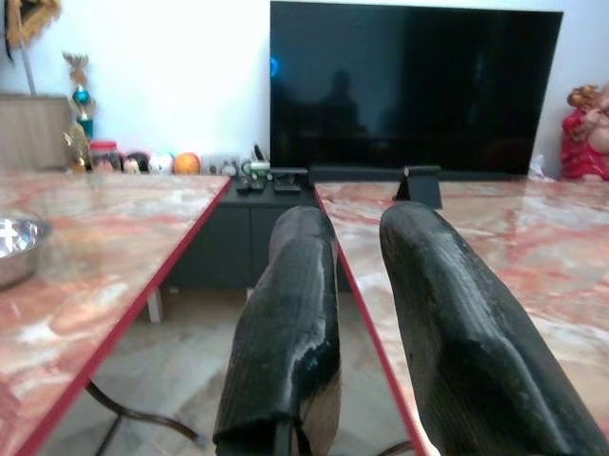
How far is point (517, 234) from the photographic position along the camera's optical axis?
57.5 cm

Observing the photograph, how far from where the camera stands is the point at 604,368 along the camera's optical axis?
0.956 feet

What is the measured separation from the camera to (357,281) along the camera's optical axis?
1.396 feet

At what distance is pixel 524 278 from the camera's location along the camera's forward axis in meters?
0.434

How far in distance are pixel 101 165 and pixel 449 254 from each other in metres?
1.624

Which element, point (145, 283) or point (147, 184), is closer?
point (145, 283)

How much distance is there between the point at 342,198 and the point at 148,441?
84.6cm

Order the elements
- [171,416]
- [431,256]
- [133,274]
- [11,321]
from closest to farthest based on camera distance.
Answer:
[431,256]
[11,321]
[133,274]
[171,416]

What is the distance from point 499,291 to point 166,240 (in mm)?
514

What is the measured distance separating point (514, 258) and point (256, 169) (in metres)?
1.207

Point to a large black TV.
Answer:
[415, 86]

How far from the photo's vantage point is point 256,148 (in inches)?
61.60

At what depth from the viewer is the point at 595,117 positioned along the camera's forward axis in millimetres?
1404

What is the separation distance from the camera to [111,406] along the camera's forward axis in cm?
97.1

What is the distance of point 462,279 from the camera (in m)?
0.064

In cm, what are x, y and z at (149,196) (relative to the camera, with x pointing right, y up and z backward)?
(-30.2, 5.5, -75.5)

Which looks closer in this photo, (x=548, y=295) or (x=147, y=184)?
(x=548, y=295)

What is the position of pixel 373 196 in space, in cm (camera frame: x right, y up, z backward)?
(14.3, 5.7, -78.4)
